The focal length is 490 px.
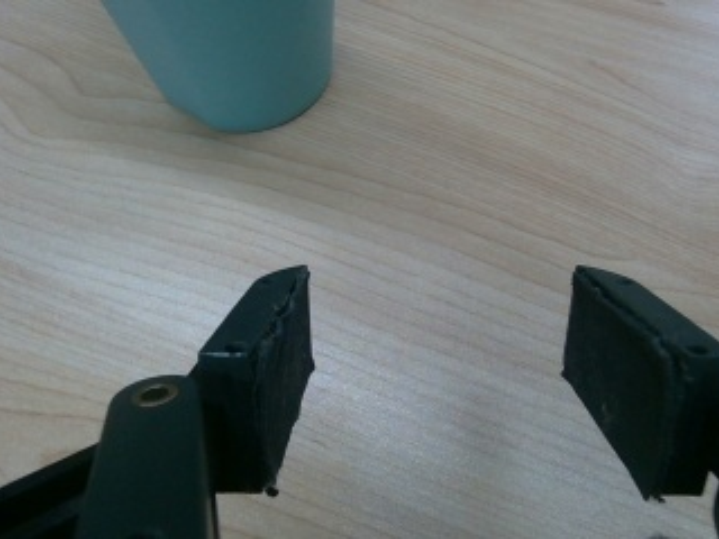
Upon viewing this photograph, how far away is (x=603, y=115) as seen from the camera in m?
0.192

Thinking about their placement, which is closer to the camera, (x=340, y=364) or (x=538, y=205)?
(x=340, y=364)

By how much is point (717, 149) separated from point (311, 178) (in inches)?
6.33

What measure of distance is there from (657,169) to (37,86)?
24.9 cm

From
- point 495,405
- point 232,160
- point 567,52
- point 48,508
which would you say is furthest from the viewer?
point 567,52

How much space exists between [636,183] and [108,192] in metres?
0.194

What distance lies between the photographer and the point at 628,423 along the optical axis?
0.078 meters

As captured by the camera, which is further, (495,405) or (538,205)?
(538,205)

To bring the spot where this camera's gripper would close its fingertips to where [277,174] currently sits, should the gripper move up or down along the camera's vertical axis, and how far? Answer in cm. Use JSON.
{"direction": "up", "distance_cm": 4.2}

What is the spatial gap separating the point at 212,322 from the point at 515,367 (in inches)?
3.73

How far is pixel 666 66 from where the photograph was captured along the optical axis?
0.205 meters

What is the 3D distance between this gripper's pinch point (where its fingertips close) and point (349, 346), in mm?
48

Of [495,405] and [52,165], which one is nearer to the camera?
[495,405]

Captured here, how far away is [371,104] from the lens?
198 mm

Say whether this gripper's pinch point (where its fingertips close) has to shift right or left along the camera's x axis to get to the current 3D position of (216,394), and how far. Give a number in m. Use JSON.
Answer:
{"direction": "left", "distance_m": 0.037}

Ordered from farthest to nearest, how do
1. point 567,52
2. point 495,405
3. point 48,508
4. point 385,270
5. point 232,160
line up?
point 567,52
point 232,160
point 385,270
point 495,405
point 48,508

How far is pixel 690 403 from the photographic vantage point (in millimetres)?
65

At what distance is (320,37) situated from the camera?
6.92 inches

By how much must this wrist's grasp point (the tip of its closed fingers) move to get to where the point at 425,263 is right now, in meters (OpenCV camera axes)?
(0.005, -0.008, 0.052)

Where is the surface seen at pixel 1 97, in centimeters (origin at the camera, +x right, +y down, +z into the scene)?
(-14.2, -6.9, 20.5)

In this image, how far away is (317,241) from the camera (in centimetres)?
16.9

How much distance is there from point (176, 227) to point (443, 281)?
0.307 feet

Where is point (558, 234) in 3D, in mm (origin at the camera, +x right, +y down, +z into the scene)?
(70, -12, 167)

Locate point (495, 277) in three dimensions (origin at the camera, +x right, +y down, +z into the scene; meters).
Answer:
(0.046, 0.003, 0.160)

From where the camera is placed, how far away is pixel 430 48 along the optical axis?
213mm

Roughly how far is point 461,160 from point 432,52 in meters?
0.061

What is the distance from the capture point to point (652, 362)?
0.230 ft
